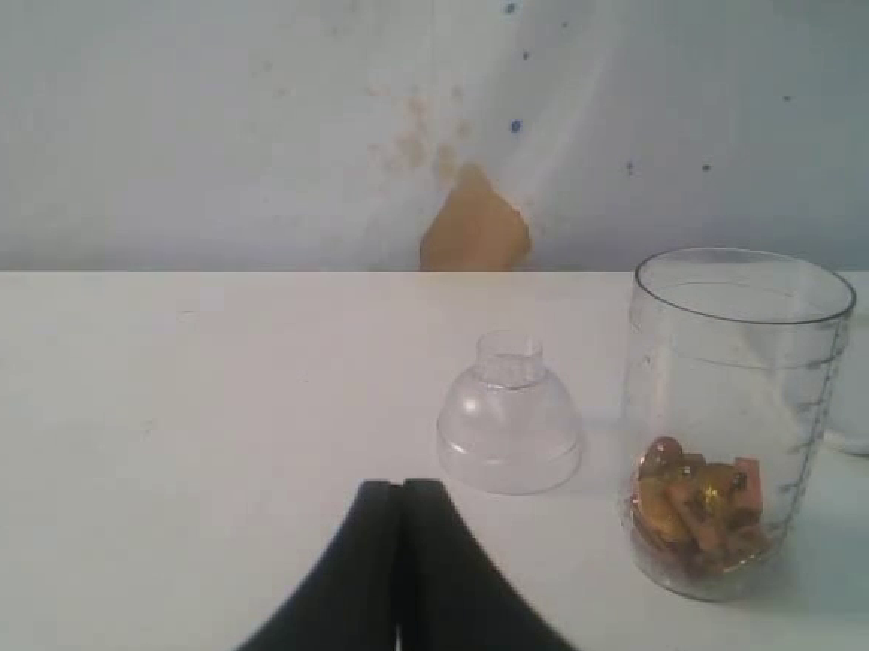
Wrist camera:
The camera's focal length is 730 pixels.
quick check: the measuring cup left or right of the tool tip
Right

how far ahead along the gripper direction is the measuring cup
Measure in cm.
About 12.2 centimetres

